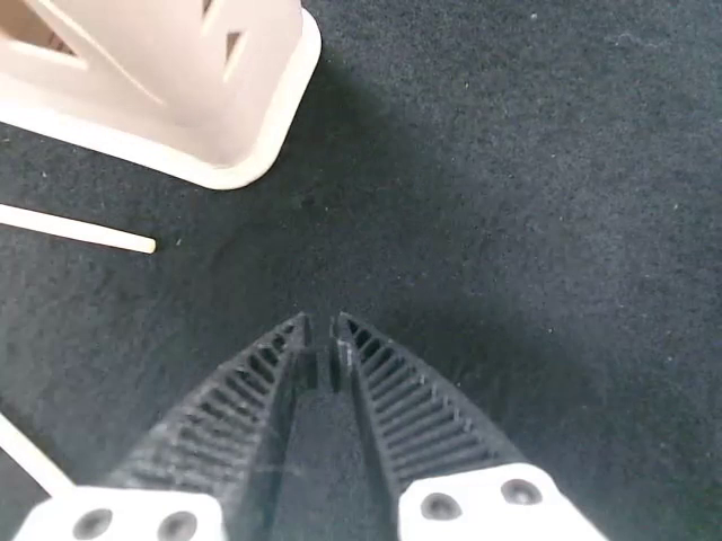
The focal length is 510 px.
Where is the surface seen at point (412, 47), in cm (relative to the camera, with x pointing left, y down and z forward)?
(-1.5, -7.8, 17.8)

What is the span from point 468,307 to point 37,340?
0.447 feet

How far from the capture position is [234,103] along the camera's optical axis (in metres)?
0.147

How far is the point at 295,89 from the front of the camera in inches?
6.88

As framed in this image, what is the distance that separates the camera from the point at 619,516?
0.138 metres

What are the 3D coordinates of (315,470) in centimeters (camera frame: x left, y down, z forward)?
(1.6, 5.8, 14.7)

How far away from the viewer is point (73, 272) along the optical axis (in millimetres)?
167

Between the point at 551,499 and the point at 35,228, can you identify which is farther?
the point at 35,228

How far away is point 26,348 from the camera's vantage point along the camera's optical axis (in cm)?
16.2

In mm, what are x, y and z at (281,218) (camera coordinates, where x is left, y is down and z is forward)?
(29, -17, 166)

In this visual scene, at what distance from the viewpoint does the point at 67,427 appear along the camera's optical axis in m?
0.155

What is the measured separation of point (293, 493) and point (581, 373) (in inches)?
3.54

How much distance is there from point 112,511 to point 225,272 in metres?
0.096

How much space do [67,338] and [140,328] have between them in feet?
0.078

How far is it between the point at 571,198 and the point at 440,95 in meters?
0.055

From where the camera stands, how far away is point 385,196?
0.542 feet

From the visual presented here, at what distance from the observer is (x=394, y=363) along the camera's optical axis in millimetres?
112

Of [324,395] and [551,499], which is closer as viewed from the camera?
[551,499]

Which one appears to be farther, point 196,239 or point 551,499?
point 196,239

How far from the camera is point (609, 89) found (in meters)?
0.168

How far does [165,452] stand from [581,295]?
4.75 inches
